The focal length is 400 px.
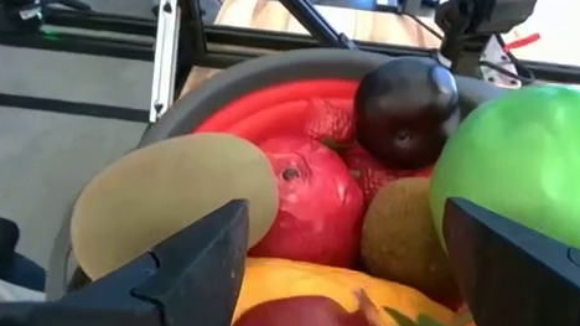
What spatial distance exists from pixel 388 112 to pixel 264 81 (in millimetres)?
75

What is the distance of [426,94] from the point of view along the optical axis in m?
0.192

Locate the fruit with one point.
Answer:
[345, 290]

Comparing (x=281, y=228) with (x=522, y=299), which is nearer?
(x=522, y=299)

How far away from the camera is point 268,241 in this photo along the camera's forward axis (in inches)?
6.64

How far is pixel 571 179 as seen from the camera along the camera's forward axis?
0.111 meters

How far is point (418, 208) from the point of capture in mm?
174

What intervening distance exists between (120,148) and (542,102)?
1635 mm

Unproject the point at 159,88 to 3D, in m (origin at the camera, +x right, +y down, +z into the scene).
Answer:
(-0.155, -0.089, 0.489)

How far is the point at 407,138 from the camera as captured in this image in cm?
19.6

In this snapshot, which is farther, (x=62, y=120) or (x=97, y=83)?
(x=97, y=83)

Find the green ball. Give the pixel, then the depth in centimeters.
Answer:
(555,172), 11.2 centimeters

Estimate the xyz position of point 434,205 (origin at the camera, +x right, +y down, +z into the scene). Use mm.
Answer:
(53, 15, 144)

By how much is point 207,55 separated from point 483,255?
1.714 ft

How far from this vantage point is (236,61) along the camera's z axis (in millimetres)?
554

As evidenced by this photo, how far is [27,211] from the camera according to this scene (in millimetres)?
1405

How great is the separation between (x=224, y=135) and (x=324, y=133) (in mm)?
81

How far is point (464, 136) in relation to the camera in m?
0.133

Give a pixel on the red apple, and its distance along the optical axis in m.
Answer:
(309, 198), 0.180 m

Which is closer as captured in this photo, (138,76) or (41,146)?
(41,146)

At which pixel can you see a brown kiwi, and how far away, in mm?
[400,239], 170 mm
